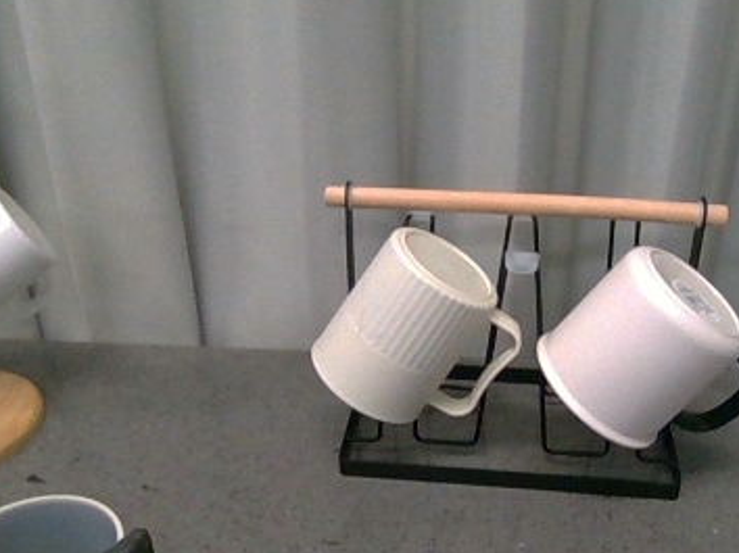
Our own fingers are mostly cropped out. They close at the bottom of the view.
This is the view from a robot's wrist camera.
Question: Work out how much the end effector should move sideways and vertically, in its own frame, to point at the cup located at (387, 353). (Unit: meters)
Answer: left by 0.026 / down by 0.168

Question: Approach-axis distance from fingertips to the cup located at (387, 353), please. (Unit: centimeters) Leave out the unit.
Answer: 34.9

